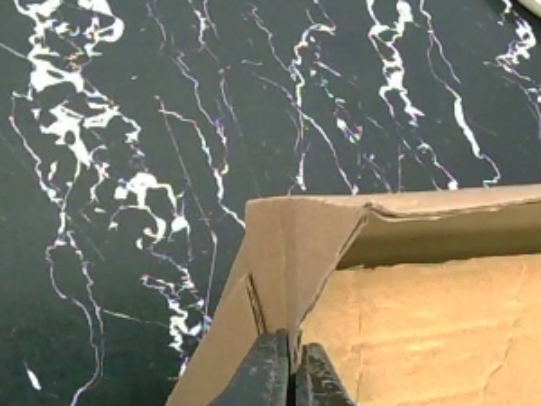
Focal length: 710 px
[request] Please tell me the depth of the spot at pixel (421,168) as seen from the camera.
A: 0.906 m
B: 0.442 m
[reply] B: 0.442 m
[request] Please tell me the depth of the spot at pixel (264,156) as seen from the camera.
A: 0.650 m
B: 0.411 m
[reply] B: 0.411 m
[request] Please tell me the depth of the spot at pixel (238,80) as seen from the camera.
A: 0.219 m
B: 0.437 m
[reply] B: 0.437 m
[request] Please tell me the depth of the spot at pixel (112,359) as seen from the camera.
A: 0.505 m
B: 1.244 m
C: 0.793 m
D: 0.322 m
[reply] D: 0.322 m
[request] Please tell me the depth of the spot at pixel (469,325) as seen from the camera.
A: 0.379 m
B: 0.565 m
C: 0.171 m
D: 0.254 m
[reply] C: 0.171 m
